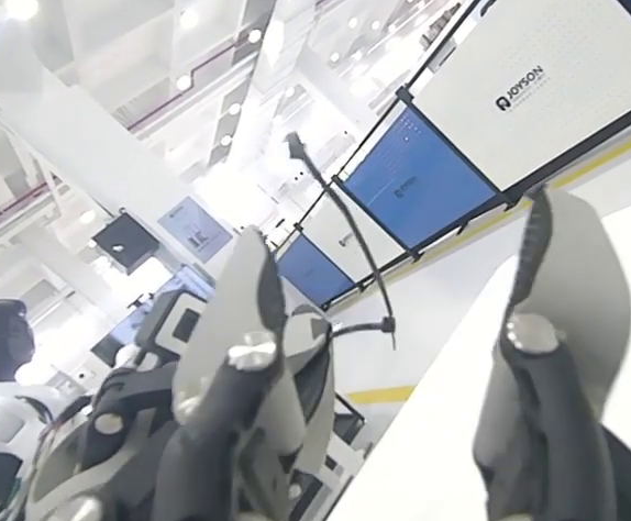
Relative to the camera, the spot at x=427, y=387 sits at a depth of 60 cm.
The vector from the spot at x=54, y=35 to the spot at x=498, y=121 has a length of 568 cm.
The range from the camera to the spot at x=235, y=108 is 804 cm.
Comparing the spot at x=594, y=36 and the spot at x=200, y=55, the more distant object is the spot at x=200, y=55.
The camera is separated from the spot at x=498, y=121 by 274 cm.
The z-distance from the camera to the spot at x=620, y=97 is 219 cm.
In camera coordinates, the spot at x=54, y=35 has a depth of 625 cm.
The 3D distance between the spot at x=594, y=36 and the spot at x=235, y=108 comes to 658 cm.
